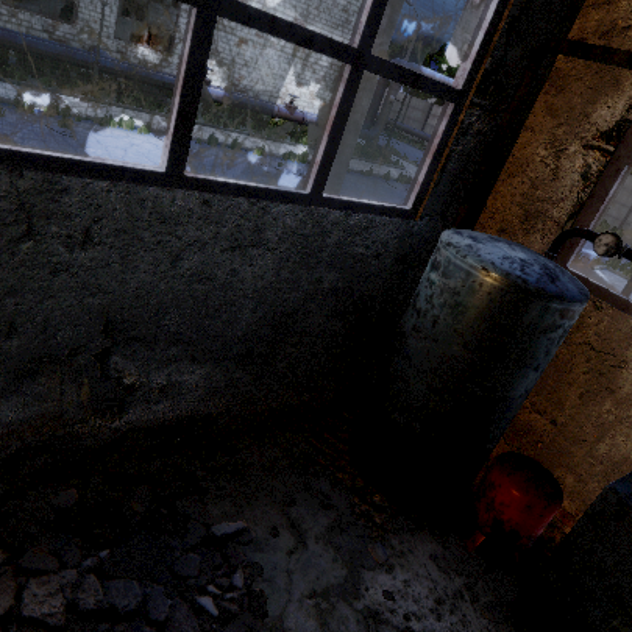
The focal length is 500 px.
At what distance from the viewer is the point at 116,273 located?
3714 millimetres

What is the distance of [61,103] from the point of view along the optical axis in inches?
640

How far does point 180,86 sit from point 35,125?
1248cm

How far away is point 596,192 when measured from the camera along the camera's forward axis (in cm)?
488

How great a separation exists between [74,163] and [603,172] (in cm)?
464

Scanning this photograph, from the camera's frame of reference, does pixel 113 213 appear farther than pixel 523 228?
No

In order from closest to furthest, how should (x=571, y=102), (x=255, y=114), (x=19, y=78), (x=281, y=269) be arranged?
(x=281, y=269)
(x=571, y=102)
(x=19, y=78)
(x=255, y=114)

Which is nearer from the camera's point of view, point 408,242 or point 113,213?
point 113,213

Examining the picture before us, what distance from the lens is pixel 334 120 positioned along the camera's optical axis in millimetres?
4077

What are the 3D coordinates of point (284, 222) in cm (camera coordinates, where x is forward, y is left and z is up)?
(432, 28, 83)

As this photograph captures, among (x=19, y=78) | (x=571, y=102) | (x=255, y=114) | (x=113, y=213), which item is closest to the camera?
(x=113, y=213)

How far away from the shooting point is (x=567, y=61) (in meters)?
5.00

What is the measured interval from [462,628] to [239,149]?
1735cm

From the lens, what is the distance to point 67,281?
139 inches

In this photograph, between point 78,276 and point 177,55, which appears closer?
point 78,276

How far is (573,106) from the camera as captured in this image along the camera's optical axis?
4972 mm

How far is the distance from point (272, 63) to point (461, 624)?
29088mm

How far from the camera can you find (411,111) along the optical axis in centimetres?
4814

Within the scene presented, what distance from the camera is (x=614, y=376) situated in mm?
4792

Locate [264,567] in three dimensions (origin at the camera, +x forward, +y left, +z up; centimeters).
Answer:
(420, 43, -208)

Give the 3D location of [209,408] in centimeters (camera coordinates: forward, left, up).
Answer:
(510, 109, -93)

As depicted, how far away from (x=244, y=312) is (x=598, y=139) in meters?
3.77

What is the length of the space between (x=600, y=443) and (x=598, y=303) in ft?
4.45
